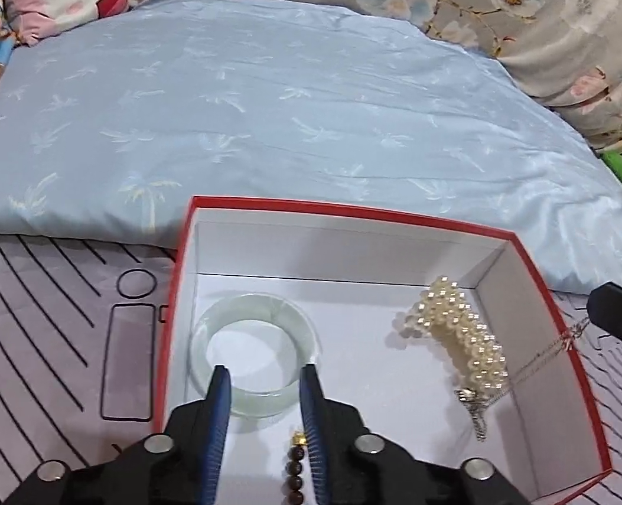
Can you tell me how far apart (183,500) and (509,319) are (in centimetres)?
25.1

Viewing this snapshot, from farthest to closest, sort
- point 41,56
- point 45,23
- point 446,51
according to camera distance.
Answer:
point 446,51 > point 45,23 > point 41,56

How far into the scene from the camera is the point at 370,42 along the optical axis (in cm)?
69.3

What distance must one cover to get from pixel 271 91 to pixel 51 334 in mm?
324

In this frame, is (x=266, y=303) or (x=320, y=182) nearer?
(x=266, y=303)

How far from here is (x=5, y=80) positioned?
31.4 cm

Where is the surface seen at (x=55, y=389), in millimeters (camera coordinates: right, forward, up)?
(-137, 151, -73)

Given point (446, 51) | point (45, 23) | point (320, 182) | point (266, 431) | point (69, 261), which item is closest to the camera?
point (266, 431)

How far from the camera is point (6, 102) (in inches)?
10.86

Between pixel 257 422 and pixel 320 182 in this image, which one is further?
pixel 320 182

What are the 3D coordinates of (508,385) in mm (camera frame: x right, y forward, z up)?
(147, 223, -92)

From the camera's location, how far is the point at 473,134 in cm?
44.9

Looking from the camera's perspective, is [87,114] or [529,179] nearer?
[87,114]

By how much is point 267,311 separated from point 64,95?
12.73 inches

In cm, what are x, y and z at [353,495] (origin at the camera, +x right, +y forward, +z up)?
(1.0, 6.1, -4.8)

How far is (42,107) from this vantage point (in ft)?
0.909

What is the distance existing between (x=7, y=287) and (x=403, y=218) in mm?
268

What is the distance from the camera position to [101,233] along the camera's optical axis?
20.9 centimetres

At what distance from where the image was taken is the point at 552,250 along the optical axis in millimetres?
309

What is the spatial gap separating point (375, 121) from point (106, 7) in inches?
25.53

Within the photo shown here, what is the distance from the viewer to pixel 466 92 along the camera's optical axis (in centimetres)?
62.9

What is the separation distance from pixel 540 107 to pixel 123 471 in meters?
1.139

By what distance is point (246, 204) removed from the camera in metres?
0.200
